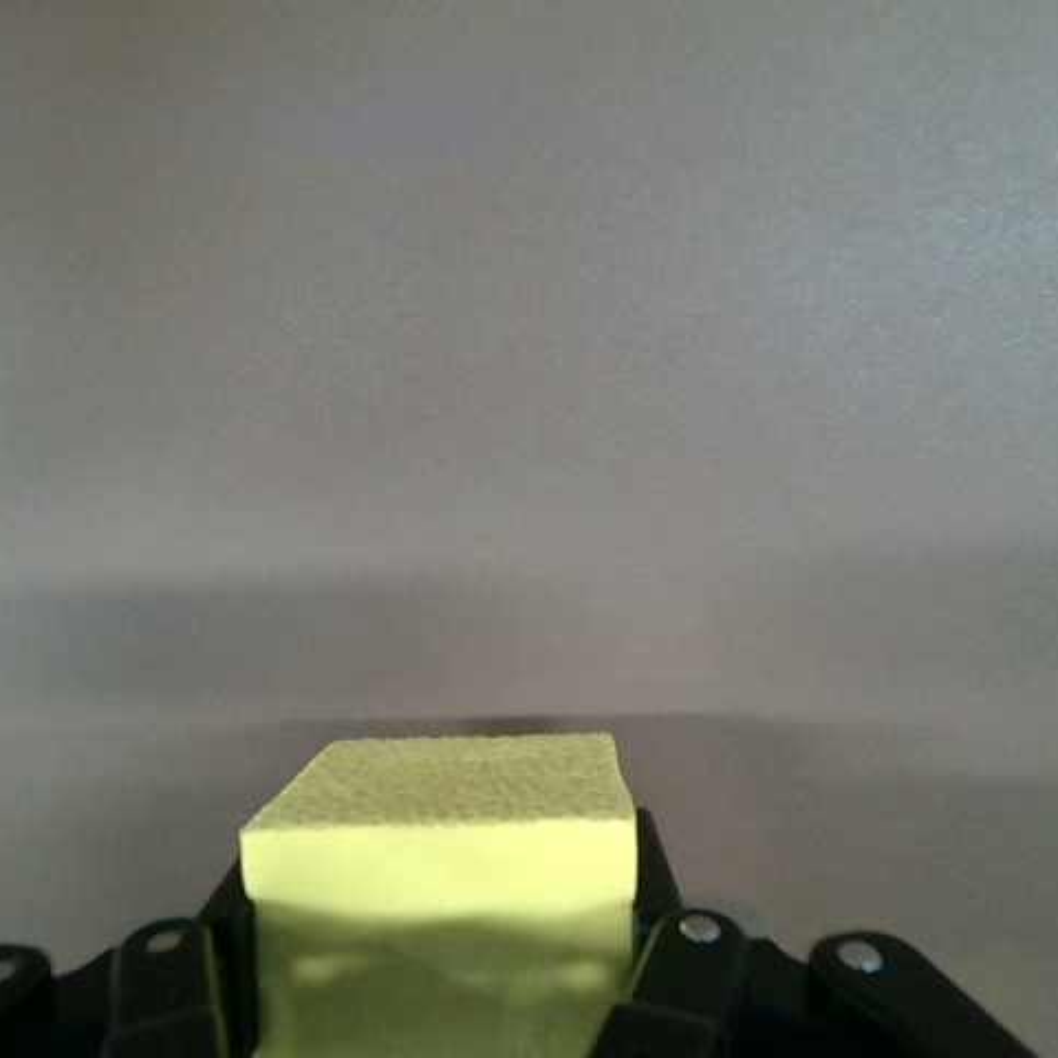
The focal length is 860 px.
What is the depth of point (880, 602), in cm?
20.9
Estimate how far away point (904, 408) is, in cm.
20.4
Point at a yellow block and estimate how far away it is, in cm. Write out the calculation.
Position in the image: (444, 882)
Endpoints: (250, 895), (633, 895)
Apparent span = 633 − 250 = 383 px
Physical span ≈ 5.6 cm
Distance = focal length × physical span / apparent span = 860 × 5.6 / 383 = 12.6 cm
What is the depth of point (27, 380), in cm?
23.7
